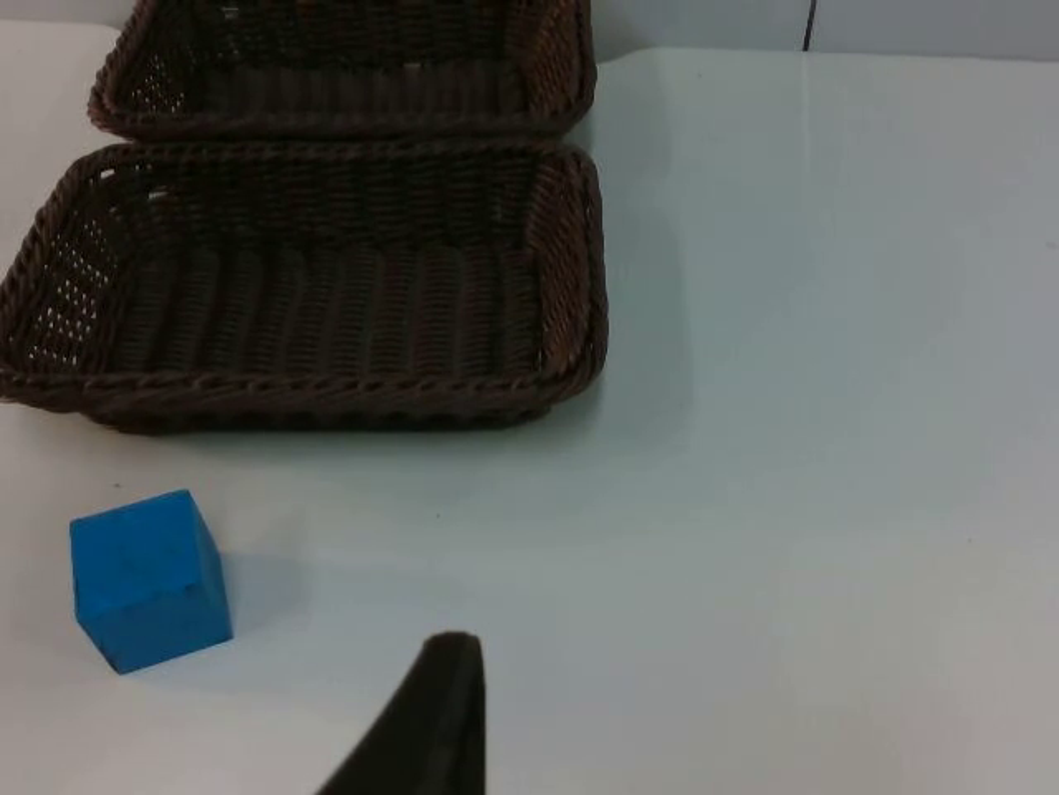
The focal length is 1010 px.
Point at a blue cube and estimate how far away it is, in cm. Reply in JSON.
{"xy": [148, 578], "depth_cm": 40.5}
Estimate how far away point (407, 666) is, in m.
0.429
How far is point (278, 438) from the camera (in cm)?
51.4
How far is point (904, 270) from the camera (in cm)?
57.6
